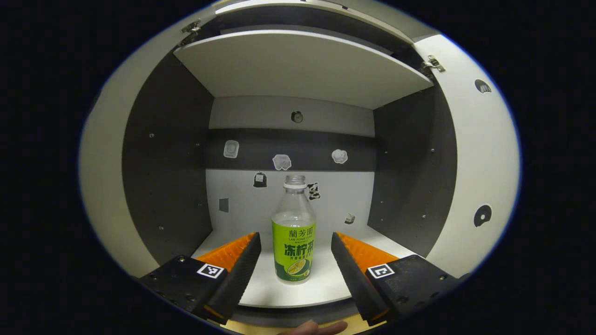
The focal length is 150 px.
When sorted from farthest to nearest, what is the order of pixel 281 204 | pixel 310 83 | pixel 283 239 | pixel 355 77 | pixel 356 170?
1. pixel 356 170
2. pixel 310 83
3. pixel 355 77
4. pixel 281 204
5. pixel 283 239

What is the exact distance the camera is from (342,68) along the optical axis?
214mm

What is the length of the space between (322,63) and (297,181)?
24.6cm

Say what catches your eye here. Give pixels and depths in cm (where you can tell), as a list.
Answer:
- cabinet shelf (326, 288)
- bottle (294, 237): 17.3 cm

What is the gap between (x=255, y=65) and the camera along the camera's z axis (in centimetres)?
21.0

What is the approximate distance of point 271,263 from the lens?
252mm

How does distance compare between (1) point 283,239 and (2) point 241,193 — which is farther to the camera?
(2) point 241,193

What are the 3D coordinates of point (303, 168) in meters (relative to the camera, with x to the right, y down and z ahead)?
(0.018, -0.004, 0.379)

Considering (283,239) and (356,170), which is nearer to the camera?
(283,239)

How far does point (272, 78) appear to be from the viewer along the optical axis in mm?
267

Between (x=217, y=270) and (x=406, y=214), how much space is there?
14.93 inches

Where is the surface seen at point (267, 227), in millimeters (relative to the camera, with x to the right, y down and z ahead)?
(-78, 178, 369)

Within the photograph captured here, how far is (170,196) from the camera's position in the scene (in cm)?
18.1

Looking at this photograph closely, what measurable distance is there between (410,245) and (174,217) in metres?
0.498

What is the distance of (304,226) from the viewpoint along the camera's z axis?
0.578 feet

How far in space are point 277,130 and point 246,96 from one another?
149 mm

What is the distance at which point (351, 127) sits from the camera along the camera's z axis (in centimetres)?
40.2

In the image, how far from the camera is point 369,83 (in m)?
0.253
